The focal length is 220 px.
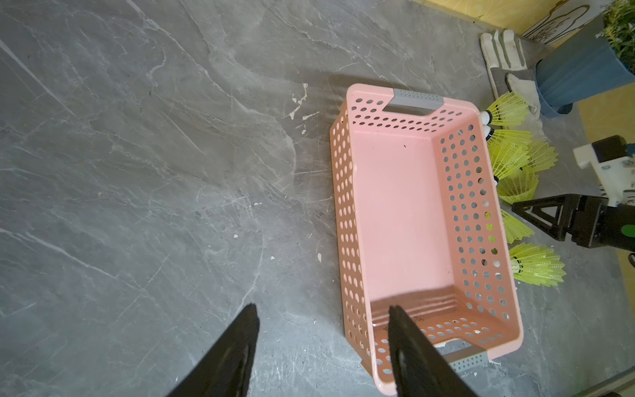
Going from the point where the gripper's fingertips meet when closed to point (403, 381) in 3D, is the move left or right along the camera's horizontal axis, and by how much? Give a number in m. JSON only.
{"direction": "right", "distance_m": 0.030}

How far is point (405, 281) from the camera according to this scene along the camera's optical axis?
321 millimetres

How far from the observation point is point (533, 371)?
36.9 cm

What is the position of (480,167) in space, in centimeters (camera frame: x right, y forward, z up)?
(22.8, 31.3, 3.2)

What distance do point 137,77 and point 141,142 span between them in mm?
75

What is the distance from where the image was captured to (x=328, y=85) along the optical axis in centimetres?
33.9

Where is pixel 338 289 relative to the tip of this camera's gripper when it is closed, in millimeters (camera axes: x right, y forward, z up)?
(25, 193, -68)

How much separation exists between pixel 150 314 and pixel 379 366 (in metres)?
0.237

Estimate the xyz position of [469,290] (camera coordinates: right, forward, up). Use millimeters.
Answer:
(222, 326, -136)

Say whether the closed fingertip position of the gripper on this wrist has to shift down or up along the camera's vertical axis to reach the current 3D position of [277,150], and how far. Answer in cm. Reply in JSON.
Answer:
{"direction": "up", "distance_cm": 10.3}

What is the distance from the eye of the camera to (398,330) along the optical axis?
8.3 cm

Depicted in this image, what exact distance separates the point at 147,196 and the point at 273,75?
0.213 m

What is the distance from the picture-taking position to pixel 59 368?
0.643 feet

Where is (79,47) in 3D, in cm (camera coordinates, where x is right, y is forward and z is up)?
(-26.4, 24.4, 14.9)

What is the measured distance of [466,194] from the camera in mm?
331

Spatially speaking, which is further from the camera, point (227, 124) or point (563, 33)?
point (563, 33)

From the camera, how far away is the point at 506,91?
0.479 meters

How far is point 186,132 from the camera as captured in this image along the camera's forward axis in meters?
0.263

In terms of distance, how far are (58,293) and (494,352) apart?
0.446 meters

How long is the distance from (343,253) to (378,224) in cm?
7.6

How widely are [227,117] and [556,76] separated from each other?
0.667 m

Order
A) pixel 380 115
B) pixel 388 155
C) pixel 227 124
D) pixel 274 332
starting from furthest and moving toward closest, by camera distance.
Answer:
pixel 388 155 → pixel 380 115 → pixel 227 124 → pixel 274 332

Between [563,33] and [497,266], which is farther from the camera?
[563,33]

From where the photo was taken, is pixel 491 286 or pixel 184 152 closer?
pixel 184 152

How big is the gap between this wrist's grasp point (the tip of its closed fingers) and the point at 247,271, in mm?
186

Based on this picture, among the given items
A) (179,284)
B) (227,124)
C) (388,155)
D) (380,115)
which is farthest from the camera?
(388,155)

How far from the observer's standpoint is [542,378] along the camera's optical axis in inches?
14.65
